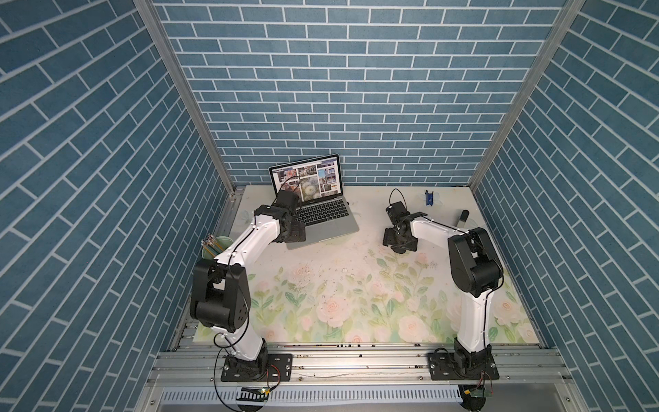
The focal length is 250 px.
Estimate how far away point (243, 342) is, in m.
0.570
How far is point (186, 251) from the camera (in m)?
0.915
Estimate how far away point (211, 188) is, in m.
1.113
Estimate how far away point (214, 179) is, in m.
1.134
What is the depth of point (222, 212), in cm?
119.8
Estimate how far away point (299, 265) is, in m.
0.967
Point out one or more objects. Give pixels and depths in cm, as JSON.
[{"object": "blue binder clip", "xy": [429, 196], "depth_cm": 117.4}]
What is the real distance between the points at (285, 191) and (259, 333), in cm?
47.2
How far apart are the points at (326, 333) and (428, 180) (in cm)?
83.9
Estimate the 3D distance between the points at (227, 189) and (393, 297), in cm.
92.0
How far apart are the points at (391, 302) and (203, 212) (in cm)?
81.3
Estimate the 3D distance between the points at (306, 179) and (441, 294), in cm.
69.7
